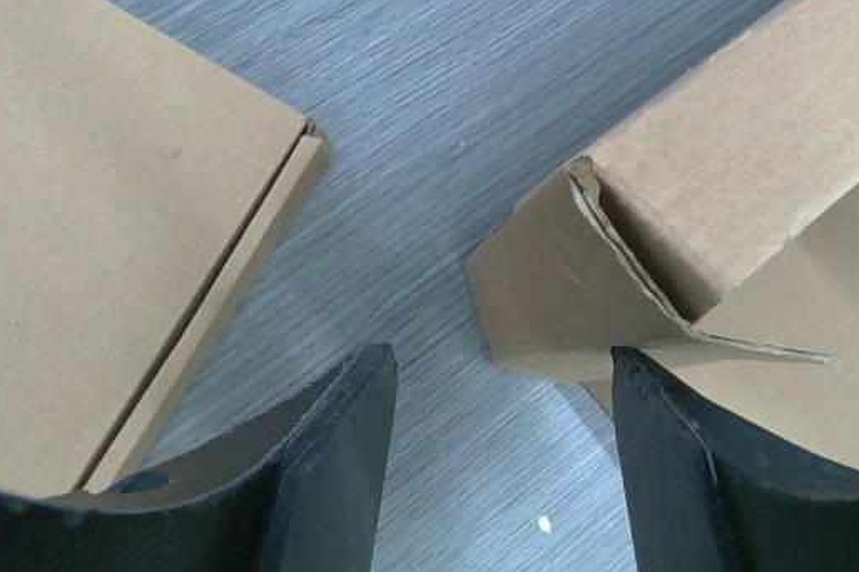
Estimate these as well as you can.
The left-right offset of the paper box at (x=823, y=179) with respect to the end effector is 2 inches right.
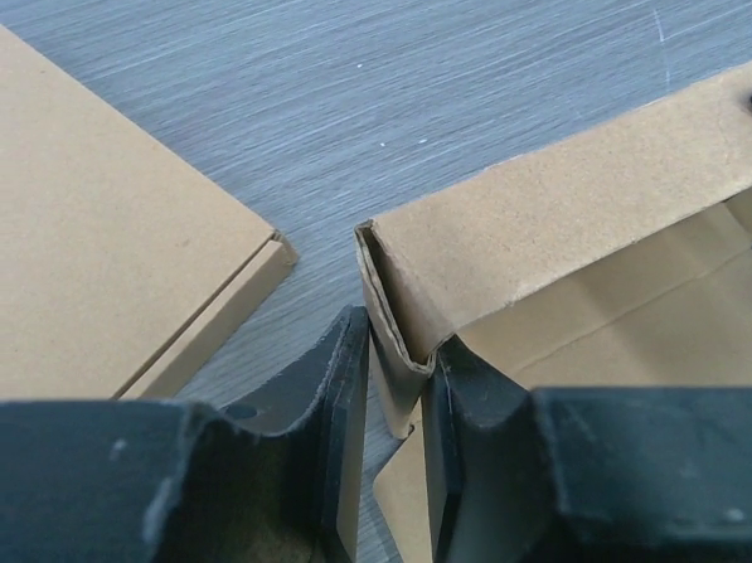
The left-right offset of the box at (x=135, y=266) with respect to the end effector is 4 inches left.
